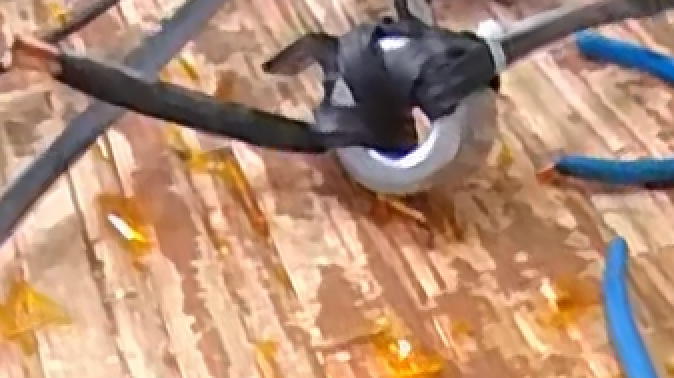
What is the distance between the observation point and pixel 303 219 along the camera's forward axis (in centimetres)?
48.4

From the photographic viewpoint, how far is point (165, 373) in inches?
16.47

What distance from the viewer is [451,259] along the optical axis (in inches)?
18.41

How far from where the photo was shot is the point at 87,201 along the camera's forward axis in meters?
0.49

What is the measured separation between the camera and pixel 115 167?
50.1 centimetres

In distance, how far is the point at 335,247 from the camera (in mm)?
472

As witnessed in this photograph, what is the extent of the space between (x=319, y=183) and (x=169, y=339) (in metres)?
0.10

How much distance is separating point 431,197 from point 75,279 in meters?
0.15

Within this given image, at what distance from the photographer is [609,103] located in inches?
22.07

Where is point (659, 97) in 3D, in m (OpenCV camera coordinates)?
(0.154, -0.044, 0.561)

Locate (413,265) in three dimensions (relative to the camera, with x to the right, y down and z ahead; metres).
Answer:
(0.030, 0.030, 0.466)

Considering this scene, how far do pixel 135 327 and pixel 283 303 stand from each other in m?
0.06

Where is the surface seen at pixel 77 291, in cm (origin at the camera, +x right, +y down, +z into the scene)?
(-9.9, 3.9, 45.1)

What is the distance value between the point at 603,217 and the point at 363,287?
11.0cm

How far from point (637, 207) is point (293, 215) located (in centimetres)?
14.6

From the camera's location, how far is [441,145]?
464 millimetres

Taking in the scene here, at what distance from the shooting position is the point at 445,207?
0.50m
